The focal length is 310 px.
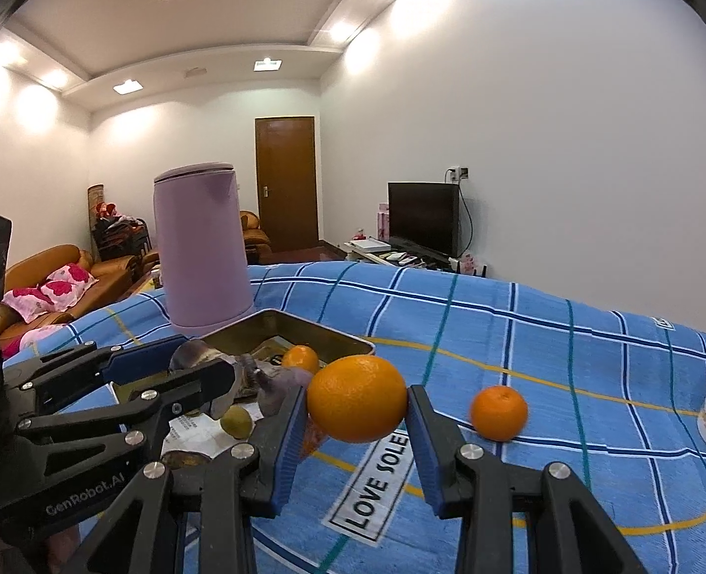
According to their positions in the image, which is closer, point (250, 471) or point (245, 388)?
point (250, 471)

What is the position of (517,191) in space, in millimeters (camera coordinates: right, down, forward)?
(840, -506, 1346)

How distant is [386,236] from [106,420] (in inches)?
98.38

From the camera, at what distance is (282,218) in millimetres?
4295

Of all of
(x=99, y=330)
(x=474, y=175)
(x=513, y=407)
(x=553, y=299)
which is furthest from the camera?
(x=474, y=175)

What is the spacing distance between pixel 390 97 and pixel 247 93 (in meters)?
2.564

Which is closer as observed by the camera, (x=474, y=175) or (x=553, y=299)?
(x=553, y=299)

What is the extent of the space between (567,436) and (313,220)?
14.798 ft

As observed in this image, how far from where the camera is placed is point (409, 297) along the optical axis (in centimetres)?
37.5

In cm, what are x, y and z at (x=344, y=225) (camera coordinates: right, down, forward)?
(-9.9, -74.4, 365.4)

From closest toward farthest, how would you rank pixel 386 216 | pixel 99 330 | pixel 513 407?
pixel 513 407 < pixel 99 330 < pixel 386 216

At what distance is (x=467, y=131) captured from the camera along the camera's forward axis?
5.206 feet

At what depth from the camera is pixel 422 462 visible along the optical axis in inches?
3.16

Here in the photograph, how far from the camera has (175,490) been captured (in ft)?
0.189

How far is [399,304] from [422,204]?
1.700 meters

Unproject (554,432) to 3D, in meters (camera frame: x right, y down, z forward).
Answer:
(0.168, 0.116, 0.188)

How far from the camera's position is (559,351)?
271 mm

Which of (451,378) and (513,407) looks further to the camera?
(451,378)

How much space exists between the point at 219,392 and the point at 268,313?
20.6 cm

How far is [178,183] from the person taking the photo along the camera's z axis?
32.3 centimetres

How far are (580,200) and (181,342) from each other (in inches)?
57.18

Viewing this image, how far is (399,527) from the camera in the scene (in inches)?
5.29

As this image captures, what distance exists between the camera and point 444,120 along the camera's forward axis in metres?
1.741
